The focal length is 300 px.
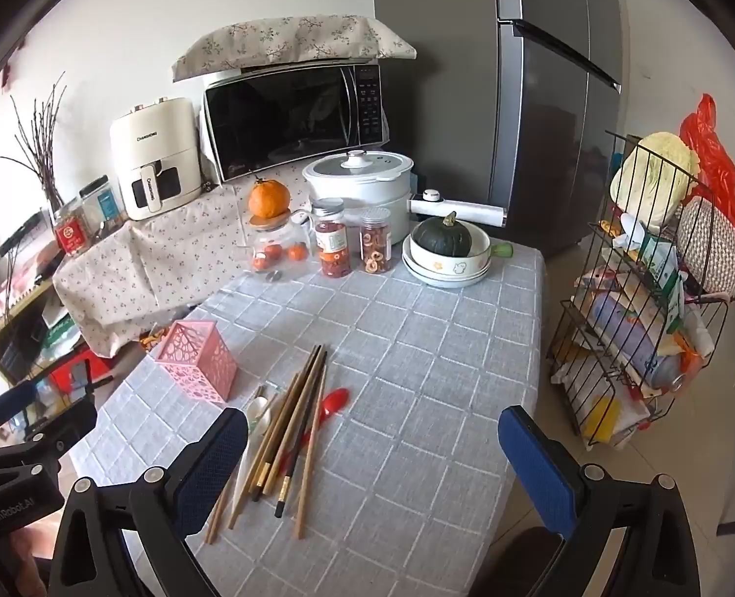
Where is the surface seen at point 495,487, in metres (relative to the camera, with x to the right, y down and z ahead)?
(0.145, 0.211, 0.270)

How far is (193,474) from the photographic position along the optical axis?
6.1 cm

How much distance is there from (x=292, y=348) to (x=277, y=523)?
0.26 meters

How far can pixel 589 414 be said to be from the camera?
0.45 metres

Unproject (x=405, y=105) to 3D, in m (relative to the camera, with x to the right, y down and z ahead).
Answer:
(0.120, -0.638, 0.838)

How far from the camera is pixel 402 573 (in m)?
0.21

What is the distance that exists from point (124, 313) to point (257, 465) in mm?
655

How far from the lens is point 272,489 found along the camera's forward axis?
0.29m

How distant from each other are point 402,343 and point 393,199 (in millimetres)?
293

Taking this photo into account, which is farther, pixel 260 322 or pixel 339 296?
pixel 339 296

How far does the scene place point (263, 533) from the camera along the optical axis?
24.4 cm

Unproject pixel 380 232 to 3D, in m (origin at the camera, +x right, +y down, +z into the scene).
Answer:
(0.024, -0.121, 0.544)

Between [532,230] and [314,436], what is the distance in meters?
0.86

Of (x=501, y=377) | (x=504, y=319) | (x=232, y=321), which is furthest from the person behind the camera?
(x=232, y=321)

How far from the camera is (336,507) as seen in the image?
0.890 ft

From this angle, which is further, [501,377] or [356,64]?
[356,64]

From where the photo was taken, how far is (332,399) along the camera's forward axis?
37.5 centimetres

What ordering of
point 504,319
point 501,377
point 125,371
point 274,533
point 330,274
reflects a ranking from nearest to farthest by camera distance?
1. point 274,533
2. point 501,377
3. point 504,319
4. point 330,274
5. point 125,371

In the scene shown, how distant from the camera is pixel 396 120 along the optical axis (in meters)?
0.91

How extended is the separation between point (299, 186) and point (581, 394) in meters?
0.86

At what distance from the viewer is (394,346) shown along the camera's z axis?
449 millimetres

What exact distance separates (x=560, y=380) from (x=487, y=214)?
40.3 cm

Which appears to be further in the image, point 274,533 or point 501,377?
point 501,377
